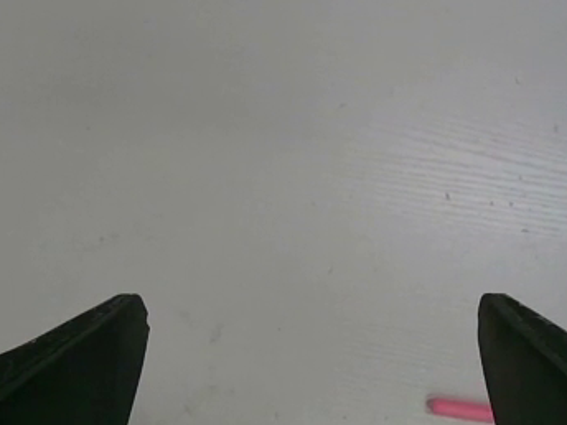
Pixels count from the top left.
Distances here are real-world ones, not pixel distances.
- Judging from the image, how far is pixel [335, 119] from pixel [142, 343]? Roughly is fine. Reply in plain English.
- Around 12 in.
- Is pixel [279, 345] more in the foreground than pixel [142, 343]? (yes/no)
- No.
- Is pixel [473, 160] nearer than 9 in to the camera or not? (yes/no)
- No.
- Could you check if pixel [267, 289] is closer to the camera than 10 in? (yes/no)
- No.
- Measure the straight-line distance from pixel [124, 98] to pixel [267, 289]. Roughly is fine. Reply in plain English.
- I'd say 6 in.
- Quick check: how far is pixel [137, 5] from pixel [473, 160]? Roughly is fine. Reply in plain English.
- About 10 in apart.
